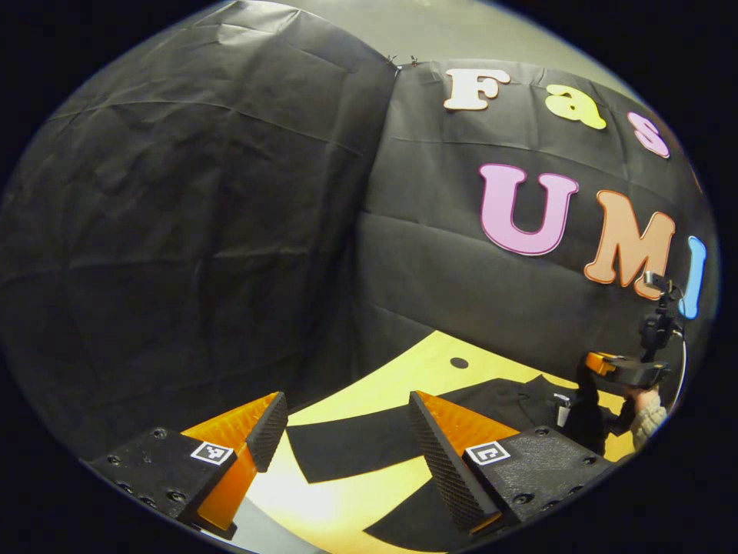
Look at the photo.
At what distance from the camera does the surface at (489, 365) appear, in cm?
58.2
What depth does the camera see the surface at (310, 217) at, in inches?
27.6
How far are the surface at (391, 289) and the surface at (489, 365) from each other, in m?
0.483
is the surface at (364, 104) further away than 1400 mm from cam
Nope.
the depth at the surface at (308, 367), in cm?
84.7
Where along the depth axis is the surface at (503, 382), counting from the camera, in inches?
19.5
